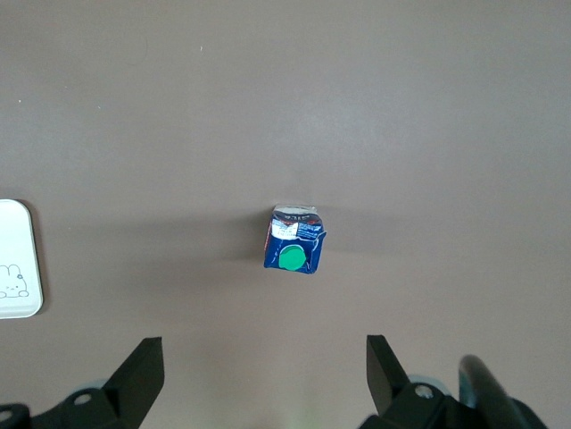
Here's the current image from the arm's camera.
Where does the blue milk carton at (296, 231) lie vertically with respect to the gripper's line of approach, according to the wrist camera? Reply in plain English.

About 1 cm up.

Along the direction of approach, how far does the blue milk carton at (296, 231) lie ahead of the tips? Reply in plain English.

I'd say 27 cm.

Looking down from my wrist, is the blue milk carton at (296, 231) off to my left? (yes/no)

No

From the wrist camera view, how far is the green cap at (292, 255) from the fingertips? Reply in plain English.

27 cm.

